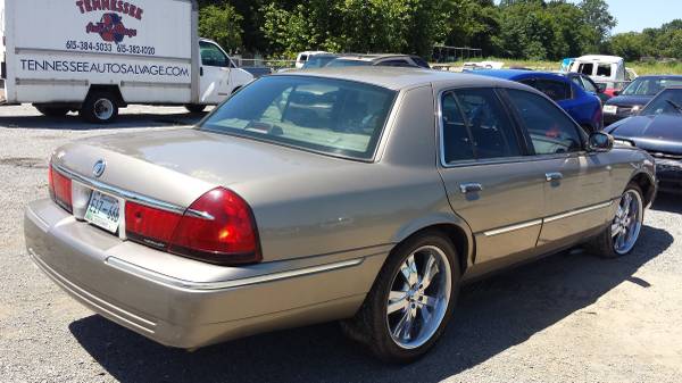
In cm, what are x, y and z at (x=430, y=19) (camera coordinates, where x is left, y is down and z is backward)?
(-484, -930, -3675)

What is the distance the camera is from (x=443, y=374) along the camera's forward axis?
3.59 m

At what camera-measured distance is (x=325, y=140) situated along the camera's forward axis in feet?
12.0

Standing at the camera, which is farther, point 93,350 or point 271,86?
point 271,86

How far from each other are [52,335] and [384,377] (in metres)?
1.86

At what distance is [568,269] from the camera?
5555mm

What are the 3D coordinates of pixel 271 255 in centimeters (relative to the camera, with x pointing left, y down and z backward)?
(30, 27, -292)

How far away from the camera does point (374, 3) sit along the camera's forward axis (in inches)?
1296

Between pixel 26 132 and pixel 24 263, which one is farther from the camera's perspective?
pixel 26 132

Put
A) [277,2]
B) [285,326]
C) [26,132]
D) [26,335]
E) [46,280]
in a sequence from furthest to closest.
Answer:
[277,2], [26,132], [46,280], [26,335], [285,326]

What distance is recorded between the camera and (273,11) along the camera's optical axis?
35.8 meters

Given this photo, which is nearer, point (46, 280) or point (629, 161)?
point (46, 280)

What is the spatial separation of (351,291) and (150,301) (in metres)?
0.94

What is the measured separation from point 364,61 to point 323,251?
10050 mm

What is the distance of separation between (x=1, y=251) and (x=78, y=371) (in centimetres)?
215

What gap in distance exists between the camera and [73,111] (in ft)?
51.5

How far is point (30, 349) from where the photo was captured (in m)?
3.59

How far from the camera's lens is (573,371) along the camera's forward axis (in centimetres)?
373

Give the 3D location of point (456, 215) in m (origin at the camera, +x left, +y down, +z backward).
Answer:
(-0.63, 0.13, -3.71)

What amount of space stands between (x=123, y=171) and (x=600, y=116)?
34.3 feet

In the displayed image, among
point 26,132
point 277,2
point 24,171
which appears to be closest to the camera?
point 24,171

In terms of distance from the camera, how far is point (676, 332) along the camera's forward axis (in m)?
4.40

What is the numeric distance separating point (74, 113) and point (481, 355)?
1457 cm
